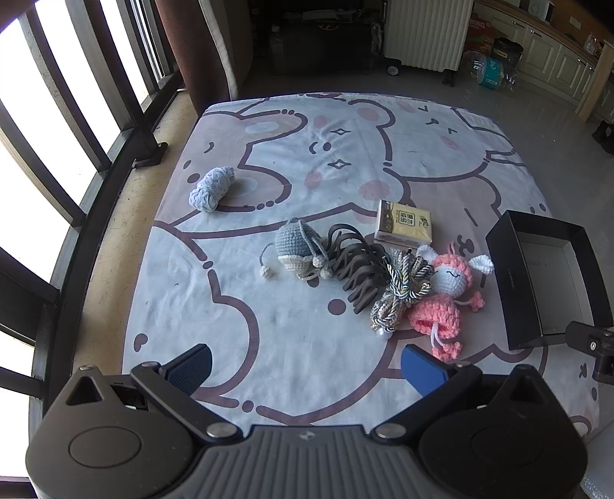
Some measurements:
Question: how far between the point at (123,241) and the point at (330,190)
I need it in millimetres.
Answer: Best guess: 401mm.

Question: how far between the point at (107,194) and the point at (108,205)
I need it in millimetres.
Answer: Best guess: 19mm.

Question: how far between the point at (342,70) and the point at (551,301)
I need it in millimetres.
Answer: Best guess: 1098mm.

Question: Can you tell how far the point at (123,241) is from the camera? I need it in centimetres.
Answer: Its depth is about 47.3cm.

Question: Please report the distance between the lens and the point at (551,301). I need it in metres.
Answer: The depth is 0.321m.

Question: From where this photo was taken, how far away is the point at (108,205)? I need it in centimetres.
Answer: Roughly 41.2cm.

